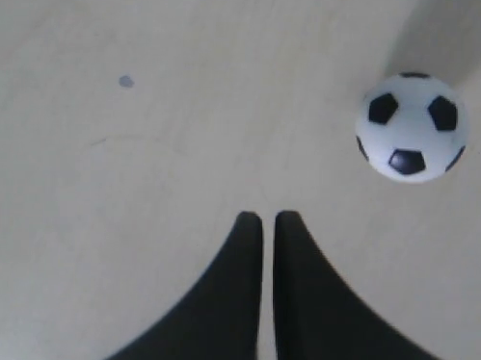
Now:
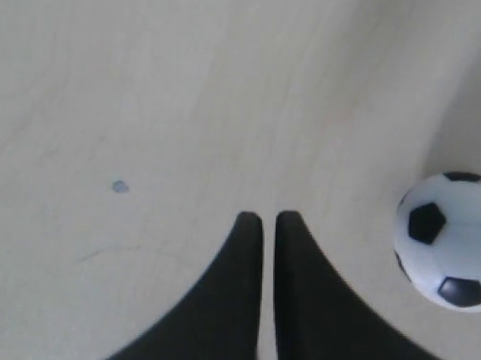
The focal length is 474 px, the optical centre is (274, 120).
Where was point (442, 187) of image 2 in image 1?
[398, 81]
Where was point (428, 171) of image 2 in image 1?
[388, 73]
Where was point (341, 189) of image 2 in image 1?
[315, 89]
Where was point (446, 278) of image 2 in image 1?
[395, 151]
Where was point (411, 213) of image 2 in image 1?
[371, 102]
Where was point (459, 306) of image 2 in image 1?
[404, 175]
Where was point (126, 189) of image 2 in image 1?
[131, 83]
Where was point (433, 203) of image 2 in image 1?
[389, 93]
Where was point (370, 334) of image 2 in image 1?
on the gripper
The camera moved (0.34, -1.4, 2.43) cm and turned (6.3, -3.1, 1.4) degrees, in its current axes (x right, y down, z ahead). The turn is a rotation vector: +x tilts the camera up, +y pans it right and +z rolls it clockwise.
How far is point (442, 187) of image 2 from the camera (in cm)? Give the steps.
Same point in image 1: (398, 81)
Lens distortion: small
With the camera's turn undone = (398, 81) rotated by (-6.3, 3.1, -1.4) degrees = (425, 130)
Disparity in y = 130 - 187 = -57 px
Pixels from centre = 130 - 120 = 10 px
Depth = (focal length × move down - pixels from centre × move ahead) / disparity = (474 × (-1.4) - 10 × 2.43) / (-57) = (-663.6 - 24.3) / (-57) = -687.9 / (-57) = 12.1 cm
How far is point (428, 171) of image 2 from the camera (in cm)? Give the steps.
Same point in image 1: (388, 73)
Lens distortion: small
With the camera's turn undone = (388, 73) rotated by (-6.3, 3.1, -1.4) degrees = (414, 122)
Disparity in y = 122 - 171 = -49 px
Pixels from centre = 122 - 120 = 2 px
Depth = (focal length × move down - pixels from centre × move ahead) / disparity = (474 × (-1.4) - 2 × 2.43) / (-49) = (-663.6 - 4.86) / (-49) = -668.46 / (-49) = 13.6 cm
